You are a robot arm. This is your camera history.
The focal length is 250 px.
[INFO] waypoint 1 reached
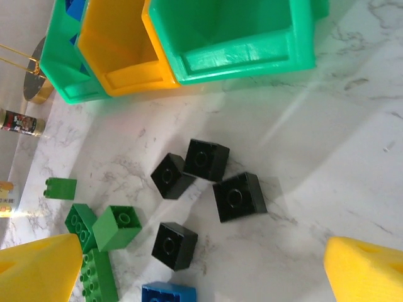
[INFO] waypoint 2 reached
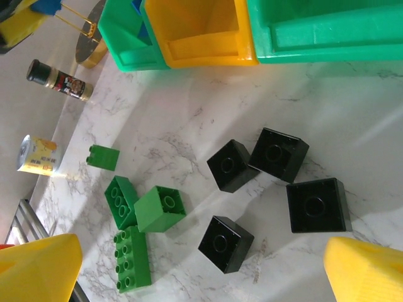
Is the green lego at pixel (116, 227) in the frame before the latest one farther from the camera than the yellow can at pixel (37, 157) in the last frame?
no
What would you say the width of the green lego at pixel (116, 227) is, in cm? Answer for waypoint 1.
5.2 cm
